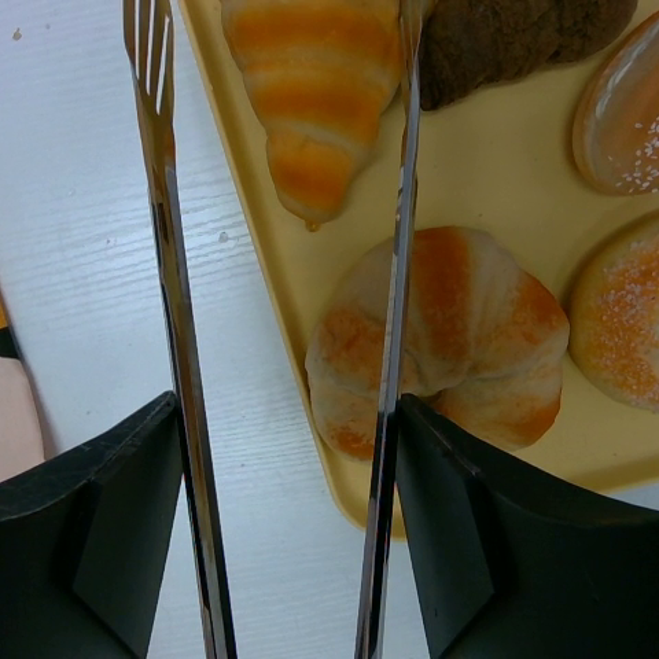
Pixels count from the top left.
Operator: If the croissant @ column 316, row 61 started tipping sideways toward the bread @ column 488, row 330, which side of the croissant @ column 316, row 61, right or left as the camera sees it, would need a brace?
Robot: Right
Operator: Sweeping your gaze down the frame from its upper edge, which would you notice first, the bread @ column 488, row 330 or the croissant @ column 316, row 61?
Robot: The croissant
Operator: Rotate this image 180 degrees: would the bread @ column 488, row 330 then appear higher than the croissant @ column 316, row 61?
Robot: Yes
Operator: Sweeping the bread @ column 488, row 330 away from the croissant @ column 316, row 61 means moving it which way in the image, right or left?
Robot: Right
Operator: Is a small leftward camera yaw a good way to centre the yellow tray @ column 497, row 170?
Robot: No
